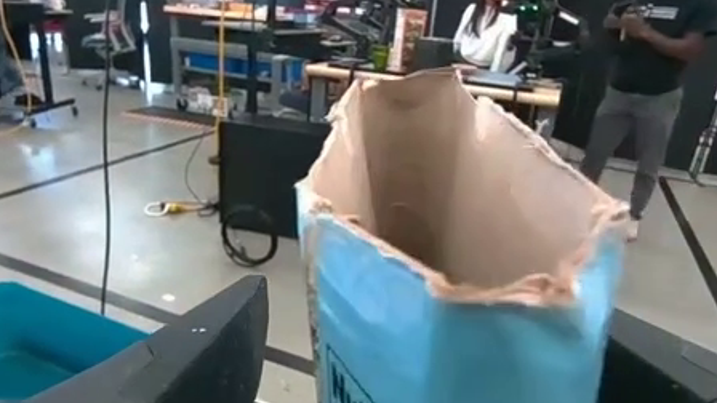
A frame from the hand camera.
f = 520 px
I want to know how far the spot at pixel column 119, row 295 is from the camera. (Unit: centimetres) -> The depth is 213 centimetres.
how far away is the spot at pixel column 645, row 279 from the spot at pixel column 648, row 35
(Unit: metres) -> Estimated: 1.22 metres.
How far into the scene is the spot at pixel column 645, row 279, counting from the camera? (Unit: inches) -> 107 inches or so.
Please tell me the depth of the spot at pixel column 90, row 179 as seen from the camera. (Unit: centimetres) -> Its depth is about 325 centimetres.
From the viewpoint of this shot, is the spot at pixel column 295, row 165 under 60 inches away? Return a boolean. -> False
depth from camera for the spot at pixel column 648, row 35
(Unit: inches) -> I'd estimate 94 inches.
